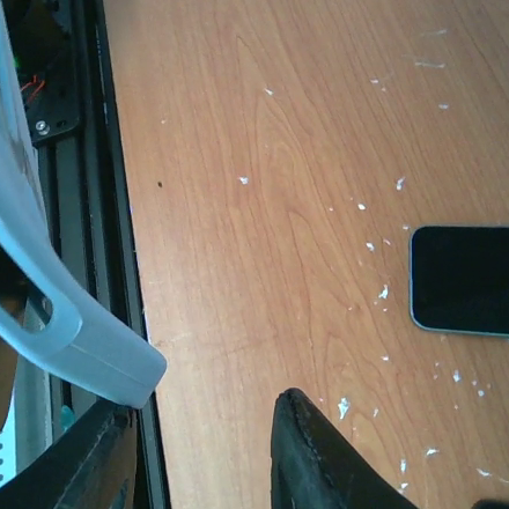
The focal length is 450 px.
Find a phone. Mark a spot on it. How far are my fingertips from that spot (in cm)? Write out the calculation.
Where the fingertips would meet: at (209, 404), depth ~ 9.6 cm
Phone: at (481, 280), depth ~ 28.4 cm
Ahead = object depth - fingertip depth = 28.4 - 9.6 = 18.8 cm
Right of the fingertips ~ 17.5 cm
Down from the fingertips ~ -1.3 cm
Total distance = sqrt(ahead**2 + right**2 + down**2) = sqrt(18.8**2 + 17.5**2 + (-1.3)**2) = 25.7 cm
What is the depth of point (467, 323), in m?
0.278
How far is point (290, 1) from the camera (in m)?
0.396
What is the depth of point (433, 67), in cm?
34.2
